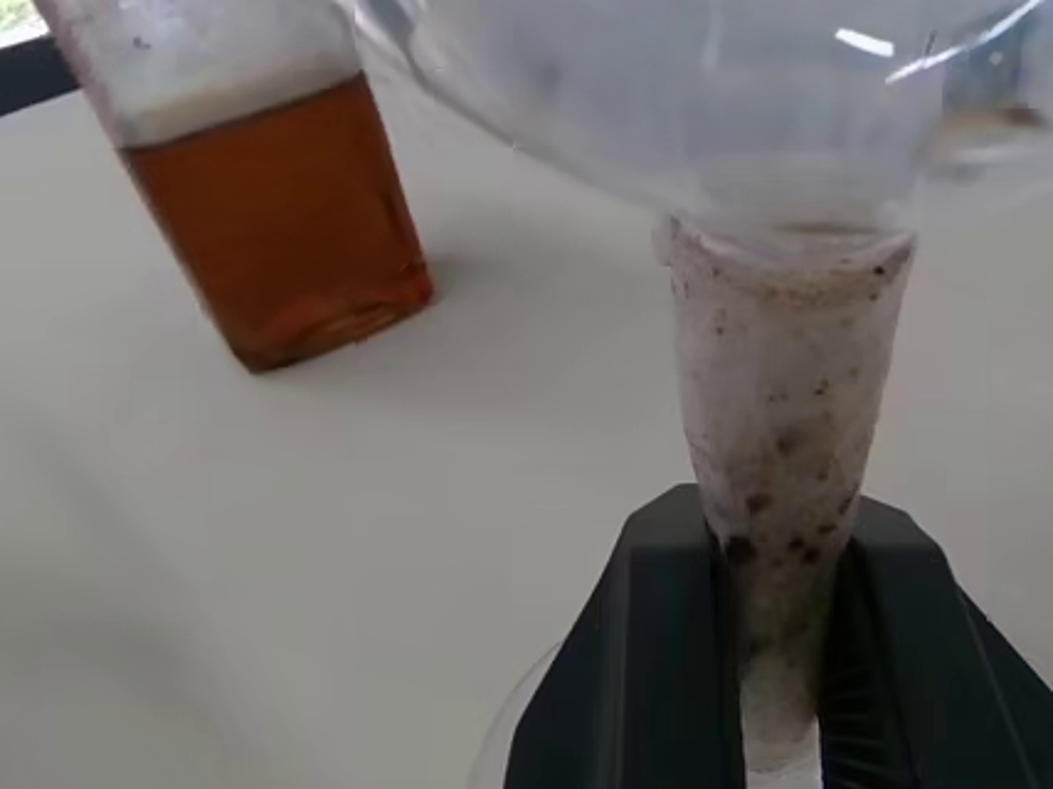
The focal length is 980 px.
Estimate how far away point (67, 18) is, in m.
0.199
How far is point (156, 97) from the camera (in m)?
0.209
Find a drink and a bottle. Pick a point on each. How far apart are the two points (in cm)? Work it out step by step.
Drink: pixel (279, 208), depth ≈ 22.9 cm
Bottle: pixel (213, 60), depth ≈ 21.1 cm
Difference in the image plane ≈ 3.0 cm
Depth difference = 22.9 − 21.1 = 1.8 cm
Distance = √(difference in the image plane² + depth difference²) = √(3.0² + 1.8²) = 3.5 cm
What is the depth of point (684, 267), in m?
0.066
